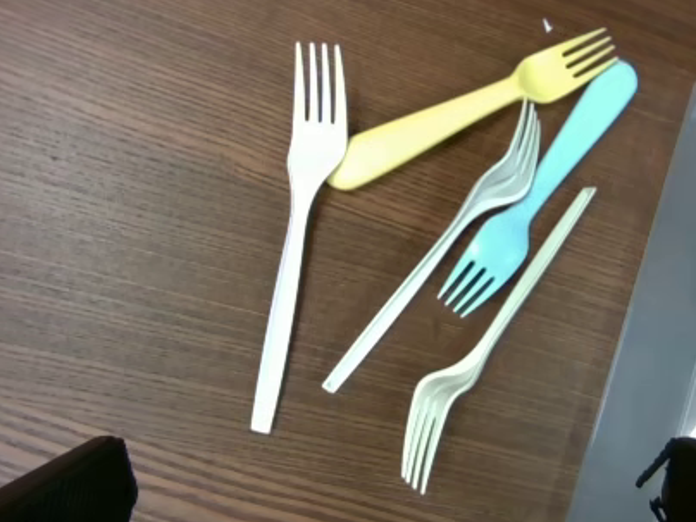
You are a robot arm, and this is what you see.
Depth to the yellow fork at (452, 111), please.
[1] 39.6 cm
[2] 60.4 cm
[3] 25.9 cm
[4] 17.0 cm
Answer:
[3] 25.9 cm
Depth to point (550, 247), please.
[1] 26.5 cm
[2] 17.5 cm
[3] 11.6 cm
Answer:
[1] 26.5 cm
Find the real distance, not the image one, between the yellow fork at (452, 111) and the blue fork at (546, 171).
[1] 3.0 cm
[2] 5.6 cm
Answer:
[2] 5.6 cm
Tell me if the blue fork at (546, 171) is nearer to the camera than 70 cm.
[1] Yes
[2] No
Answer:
[1] Yes
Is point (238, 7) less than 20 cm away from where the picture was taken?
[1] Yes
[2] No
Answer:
[2] No
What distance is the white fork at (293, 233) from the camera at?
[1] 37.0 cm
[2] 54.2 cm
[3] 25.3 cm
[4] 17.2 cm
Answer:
[3] 25.3 cm
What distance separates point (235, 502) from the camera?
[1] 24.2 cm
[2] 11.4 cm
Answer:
[1] 24.2 cm
